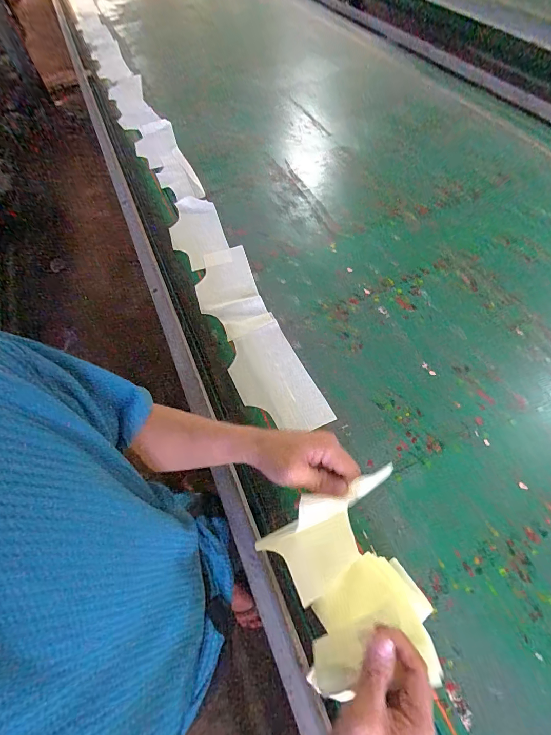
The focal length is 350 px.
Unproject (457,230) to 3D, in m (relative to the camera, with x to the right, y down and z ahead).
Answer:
(0.442, -0.332, 0.860)

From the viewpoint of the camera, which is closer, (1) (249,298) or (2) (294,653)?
(2) (294,653)

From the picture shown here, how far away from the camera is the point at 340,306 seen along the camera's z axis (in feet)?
2.52

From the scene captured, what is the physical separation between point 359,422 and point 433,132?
102.8 cm

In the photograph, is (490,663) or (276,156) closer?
(490,663)

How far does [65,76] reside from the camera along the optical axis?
2048 mm

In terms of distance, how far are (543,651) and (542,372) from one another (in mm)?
424

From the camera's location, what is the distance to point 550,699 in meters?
0.43

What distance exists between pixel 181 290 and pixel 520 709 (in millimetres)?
885

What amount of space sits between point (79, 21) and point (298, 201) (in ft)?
5.13

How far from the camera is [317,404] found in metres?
0.67

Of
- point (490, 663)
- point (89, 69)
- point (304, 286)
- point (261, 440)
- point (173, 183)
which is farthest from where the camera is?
point (89, 69)

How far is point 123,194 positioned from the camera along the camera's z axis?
42.09 inches

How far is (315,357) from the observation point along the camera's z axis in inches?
28.12

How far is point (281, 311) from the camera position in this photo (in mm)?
766

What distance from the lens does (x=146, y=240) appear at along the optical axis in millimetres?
898

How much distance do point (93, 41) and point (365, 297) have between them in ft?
6.28

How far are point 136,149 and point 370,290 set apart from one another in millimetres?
1039

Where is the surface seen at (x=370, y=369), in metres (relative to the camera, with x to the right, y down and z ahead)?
(0.185, 0.004, 0.692)

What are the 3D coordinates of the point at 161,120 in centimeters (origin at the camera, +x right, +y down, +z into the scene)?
(-37.7, -81.3, 116.8)

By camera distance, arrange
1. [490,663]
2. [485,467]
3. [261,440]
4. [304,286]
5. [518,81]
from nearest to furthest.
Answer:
[261,440]
[490,663]
[485,467]
[304,286]
[518,81]

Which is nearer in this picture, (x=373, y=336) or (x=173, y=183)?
(x=373, y=336)

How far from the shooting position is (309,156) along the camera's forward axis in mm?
1078
